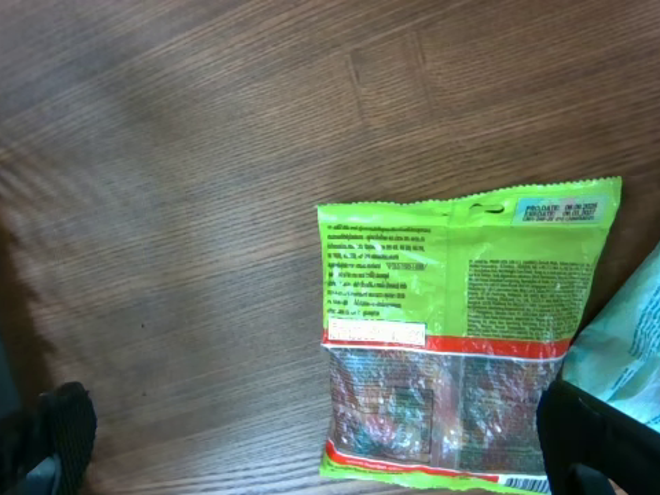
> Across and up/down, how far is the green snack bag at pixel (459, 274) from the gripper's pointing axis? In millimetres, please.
Shift 69 millimeters right and 35 millimeters down.
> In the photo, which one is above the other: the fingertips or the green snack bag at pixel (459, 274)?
The green snack bag at pixel (459, 274) appears above the fingertips in the photo.
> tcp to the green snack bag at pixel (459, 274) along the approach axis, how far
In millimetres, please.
That'd be 120 millimeters.
